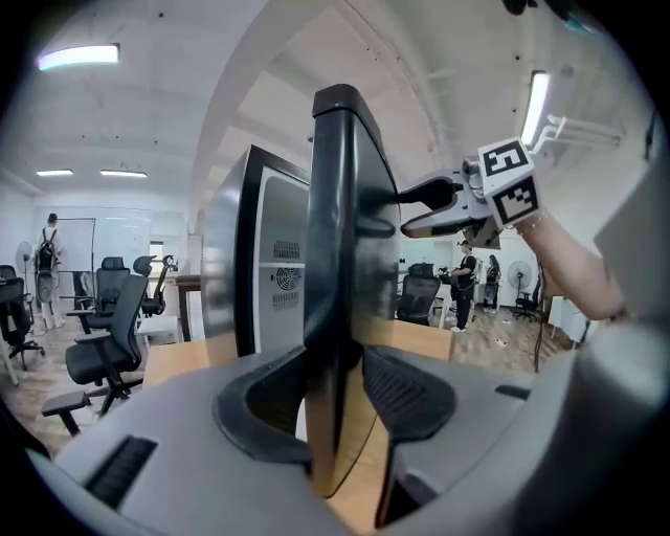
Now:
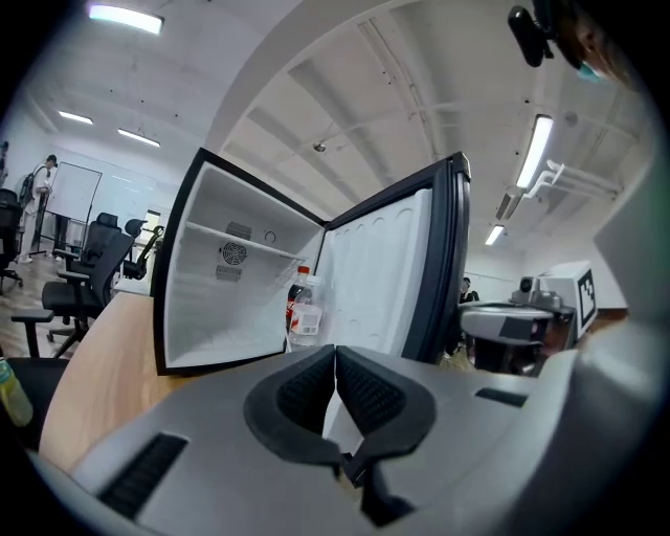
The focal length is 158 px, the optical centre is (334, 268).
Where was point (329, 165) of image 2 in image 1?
hidden
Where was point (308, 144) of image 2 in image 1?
[300, 138]
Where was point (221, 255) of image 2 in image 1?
[275, 283]
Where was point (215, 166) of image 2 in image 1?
[276, 173]
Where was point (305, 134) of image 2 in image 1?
[293, 128]
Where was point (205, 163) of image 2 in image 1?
[266, 170]
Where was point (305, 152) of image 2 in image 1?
[297, 147]
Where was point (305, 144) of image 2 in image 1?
[296, 139]
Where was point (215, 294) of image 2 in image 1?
[277, 328]
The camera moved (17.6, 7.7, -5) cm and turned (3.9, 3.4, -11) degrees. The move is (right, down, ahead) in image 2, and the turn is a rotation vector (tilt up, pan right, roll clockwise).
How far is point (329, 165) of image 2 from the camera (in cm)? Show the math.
Same point in image 1: hidden, so can't triangulate
Depth: about 358.3 cm
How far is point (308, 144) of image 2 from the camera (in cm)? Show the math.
Same point in image 1: (300, 138)
Lens distortion: too large to triangulate
Depth: about 295.8 cm
